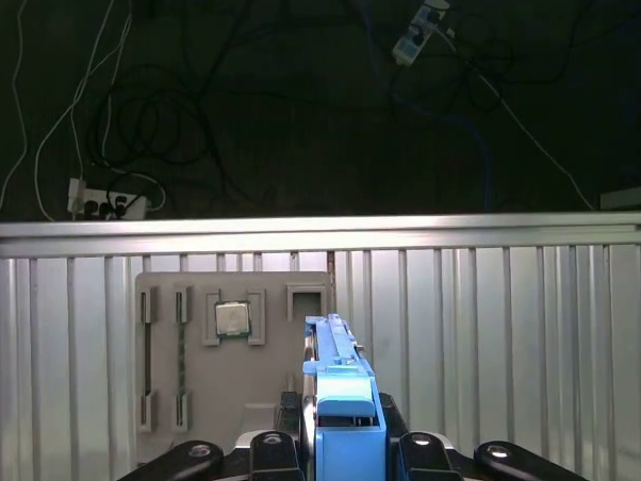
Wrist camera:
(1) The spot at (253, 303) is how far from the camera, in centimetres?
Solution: 43.8 cm.
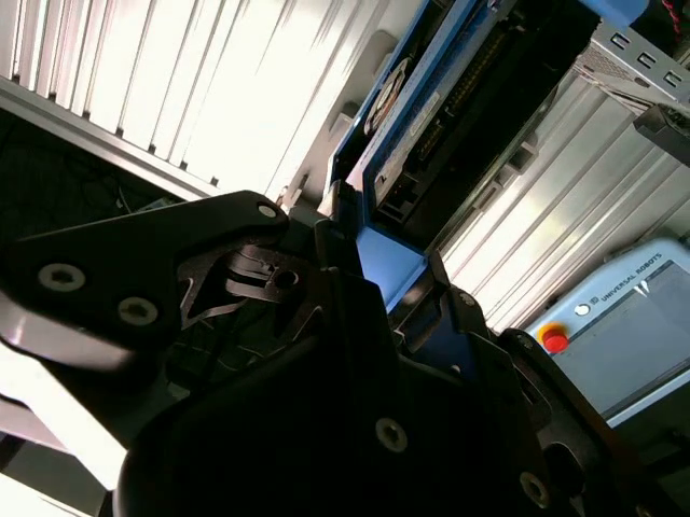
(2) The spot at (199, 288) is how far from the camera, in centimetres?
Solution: 9.6 cm.
